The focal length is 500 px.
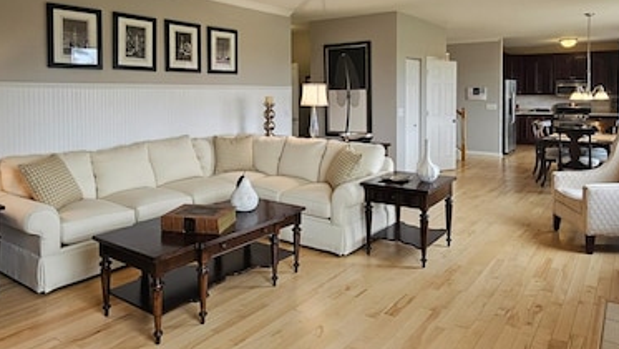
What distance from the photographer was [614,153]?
4.75 metres

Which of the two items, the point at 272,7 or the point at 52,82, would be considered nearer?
the point at 52,82

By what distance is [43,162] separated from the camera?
12.4 ft

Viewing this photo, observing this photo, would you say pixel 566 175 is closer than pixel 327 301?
No

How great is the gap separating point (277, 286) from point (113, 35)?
2.93m

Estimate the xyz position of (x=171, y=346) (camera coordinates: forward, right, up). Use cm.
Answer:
(272, -74, -91)

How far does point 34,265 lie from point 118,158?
1246 millimetres

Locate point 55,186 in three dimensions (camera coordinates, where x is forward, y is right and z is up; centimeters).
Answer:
(370, -188, -9)

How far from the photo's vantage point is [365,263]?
395 centimetres

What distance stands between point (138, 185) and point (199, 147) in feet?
3.35

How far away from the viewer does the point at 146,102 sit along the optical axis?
16.5 feet

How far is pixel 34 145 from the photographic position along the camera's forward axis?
418 cm

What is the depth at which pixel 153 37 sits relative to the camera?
5.05 meters

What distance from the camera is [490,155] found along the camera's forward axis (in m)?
10.5

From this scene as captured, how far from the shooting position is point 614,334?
279cm

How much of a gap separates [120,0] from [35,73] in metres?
1.11

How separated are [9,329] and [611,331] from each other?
11.2ft

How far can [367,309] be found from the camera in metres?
3.13

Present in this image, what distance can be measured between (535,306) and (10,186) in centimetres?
385

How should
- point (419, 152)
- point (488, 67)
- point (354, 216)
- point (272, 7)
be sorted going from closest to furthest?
1. point (354, 216)
2. point (272, 7)
3. point (419, 152)
4. point (488, 67)

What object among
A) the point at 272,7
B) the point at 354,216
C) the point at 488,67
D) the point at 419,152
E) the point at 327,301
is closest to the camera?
the point at 327,301

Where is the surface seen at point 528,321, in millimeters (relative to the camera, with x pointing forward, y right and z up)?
(2967, 1287, -856)

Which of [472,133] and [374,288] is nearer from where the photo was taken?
[374,288]
